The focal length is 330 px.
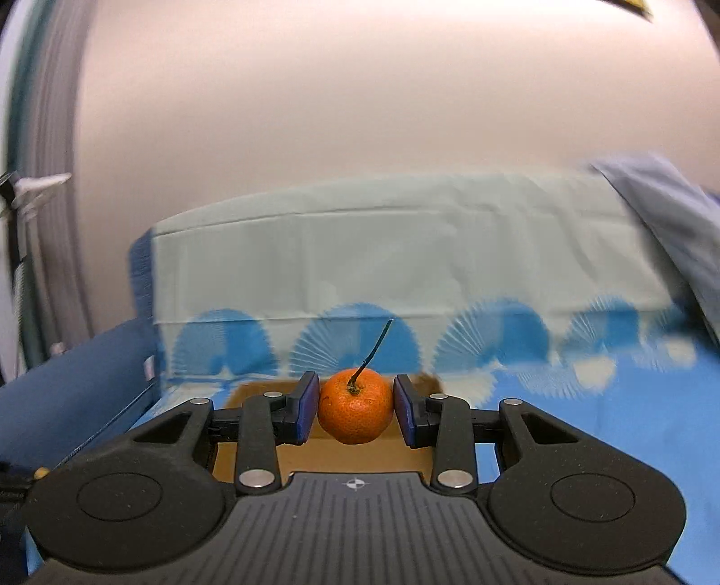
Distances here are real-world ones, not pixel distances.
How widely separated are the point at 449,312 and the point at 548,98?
2.324 feet

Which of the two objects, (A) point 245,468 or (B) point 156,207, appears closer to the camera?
(A) point 245,468

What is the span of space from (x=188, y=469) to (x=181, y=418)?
29mm

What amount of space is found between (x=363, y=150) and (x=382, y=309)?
0.419 metres

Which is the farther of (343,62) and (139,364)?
(343,62)

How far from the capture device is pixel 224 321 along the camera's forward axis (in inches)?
27.73

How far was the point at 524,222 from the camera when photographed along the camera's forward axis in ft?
2.137

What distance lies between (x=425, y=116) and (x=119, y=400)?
0.984 metres

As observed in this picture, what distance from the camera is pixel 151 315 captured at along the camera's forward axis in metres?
0.730

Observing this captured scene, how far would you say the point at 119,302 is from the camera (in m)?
0.949

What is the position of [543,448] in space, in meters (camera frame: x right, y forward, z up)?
(0.041, 0.061, -0.033)

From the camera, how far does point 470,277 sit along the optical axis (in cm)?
66.6

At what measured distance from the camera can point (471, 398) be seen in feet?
1.889

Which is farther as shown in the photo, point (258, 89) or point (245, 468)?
point (258, 89)

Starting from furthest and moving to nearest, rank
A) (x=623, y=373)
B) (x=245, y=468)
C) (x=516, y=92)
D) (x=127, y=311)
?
1. (x=127, y=311)
2. (x=516, y=92)
3. (x=623, y=373)
4. (x=245, y=468)

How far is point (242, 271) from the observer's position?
0.701m

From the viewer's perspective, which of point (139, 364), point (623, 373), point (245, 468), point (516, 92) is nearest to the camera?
point (245, 468)

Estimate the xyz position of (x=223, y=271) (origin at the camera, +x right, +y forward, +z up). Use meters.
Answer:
(-0.293, 0.704, 0.067)

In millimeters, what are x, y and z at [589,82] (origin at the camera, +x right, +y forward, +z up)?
(731, 688, 686)

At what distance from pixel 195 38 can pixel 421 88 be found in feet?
2.422

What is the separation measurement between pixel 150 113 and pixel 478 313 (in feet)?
3.621

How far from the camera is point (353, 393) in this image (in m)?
0.132

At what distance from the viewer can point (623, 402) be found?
0.449 meters
